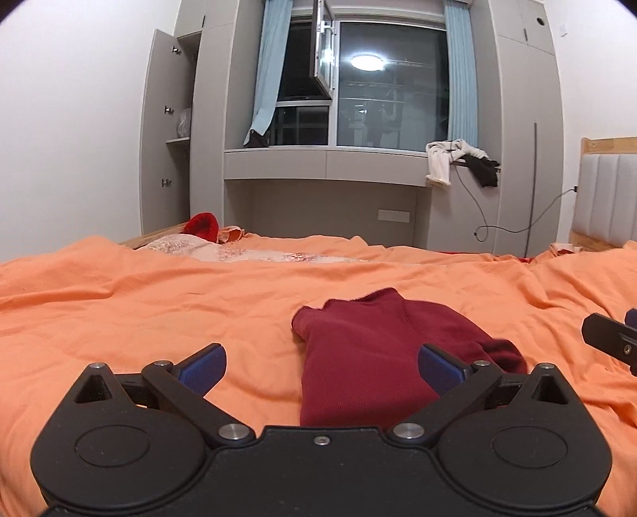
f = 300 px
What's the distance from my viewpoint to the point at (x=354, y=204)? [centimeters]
230.2 cm or so.
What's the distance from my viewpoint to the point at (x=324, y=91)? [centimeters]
196.7 cm or so.
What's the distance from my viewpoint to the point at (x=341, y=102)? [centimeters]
233.3 cm or so.
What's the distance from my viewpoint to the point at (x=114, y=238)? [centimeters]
153.9 cm or so.
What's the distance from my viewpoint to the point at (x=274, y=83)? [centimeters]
196.0 cm or so.
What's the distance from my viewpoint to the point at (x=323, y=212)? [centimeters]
235.0 cm or so.
